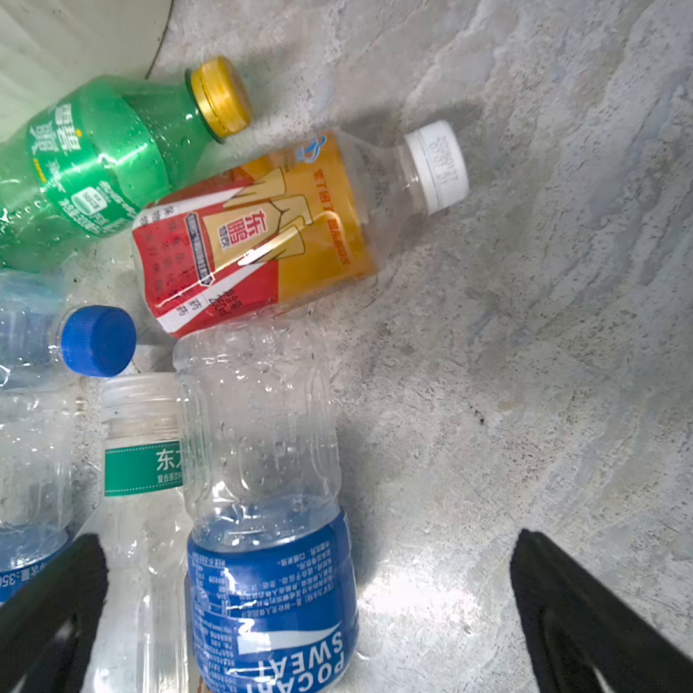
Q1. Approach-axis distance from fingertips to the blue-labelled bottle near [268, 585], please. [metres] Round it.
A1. 0.03 metres in the pointing direction.

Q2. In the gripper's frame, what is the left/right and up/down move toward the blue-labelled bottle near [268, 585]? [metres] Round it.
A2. It's 0.01 metres to the left and 0.05 metres down.

